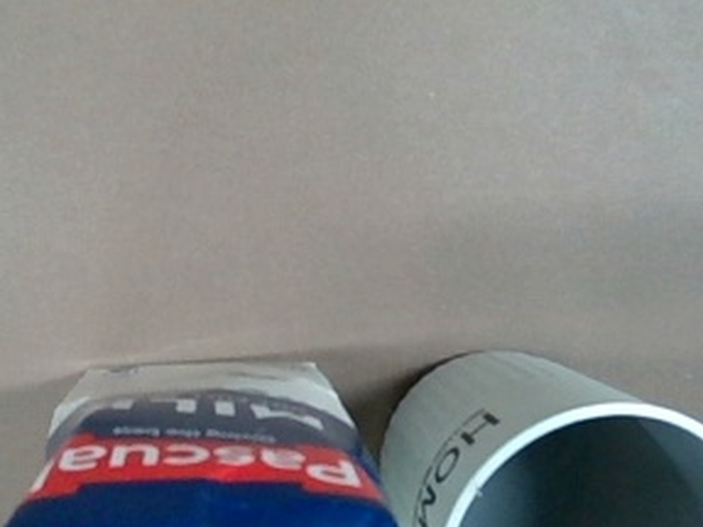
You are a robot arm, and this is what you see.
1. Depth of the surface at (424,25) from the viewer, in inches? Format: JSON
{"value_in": 12.0}
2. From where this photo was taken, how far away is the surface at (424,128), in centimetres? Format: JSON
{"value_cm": 30.8}
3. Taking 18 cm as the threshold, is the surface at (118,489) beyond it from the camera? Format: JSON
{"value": false}
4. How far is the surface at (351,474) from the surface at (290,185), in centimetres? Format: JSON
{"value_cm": 17.5}
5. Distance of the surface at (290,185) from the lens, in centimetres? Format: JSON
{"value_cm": 30.3}
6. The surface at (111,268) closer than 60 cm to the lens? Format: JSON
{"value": true}
